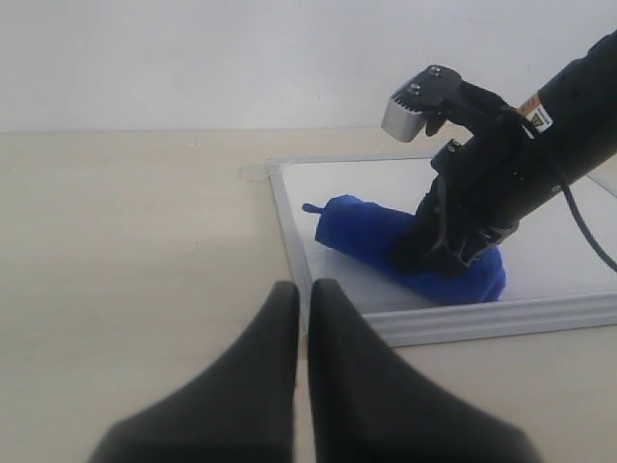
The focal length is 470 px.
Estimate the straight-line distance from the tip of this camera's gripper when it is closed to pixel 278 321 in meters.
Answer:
0.029

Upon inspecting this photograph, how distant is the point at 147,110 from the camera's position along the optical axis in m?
0.649

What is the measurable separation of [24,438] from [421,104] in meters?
0.326

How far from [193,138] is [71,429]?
0.425m

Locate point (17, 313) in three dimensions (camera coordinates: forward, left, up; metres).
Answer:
(0.375, 0.226, -0.080)

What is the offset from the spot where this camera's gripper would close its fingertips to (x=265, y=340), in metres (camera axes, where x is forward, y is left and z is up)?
(-0.035, 0.009, 0.008)

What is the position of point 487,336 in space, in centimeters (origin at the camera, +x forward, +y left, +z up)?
(35.8, -13.5, -9.4)

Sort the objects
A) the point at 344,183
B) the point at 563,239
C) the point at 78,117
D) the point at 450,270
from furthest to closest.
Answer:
the point at 78,117 > the point at 344,183 > the point at 563,239 > the point at 450,270

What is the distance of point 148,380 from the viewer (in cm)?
32.7

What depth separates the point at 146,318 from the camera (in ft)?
1.225

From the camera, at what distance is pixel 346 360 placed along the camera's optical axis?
7.9 centimetres

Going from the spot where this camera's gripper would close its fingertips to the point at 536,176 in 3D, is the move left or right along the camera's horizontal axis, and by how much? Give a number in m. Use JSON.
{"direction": "right", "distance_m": 0.145}

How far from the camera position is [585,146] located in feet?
0.953

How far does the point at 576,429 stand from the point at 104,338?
0.328 meters

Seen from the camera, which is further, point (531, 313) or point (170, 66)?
point (170, 66)

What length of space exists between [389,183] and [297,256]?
0.179m

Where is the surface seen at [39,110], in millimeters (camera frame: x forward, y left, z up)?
(627, 350, 130)

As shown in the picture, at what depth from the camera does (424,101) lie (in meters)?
0.313

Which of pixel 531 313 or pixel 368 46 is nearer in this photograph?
pixel 531 313

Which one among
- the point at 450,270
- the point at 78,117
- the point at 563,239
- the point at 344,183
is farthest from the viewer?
the point at 78,117

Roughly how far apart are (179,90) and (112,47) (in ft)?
0.307

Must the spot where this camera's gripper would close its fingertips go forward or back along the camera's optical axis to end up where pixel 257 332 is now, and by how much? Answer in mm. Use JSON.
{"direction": "back", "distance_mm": 31}

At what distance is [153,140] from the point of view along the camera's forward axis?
2.105ft

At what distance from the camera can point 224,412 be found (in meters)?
0.060

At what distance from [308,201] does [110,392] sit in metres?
0.275

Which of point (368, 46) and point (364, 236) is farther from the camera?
point (368, 46)

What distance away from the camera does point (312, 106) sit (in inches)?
26.95
